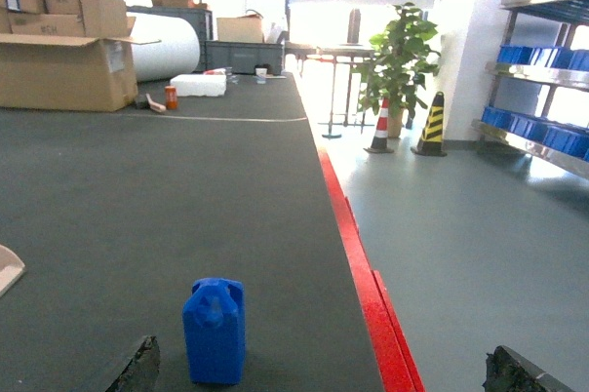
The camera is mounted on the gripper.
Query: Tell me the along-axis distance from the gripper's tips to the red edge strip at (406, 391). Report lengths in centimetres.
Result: 16.7 cm
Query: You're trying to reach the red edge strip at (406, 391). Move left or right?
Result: right
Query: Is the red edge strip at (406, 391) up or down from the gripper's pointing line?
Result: down
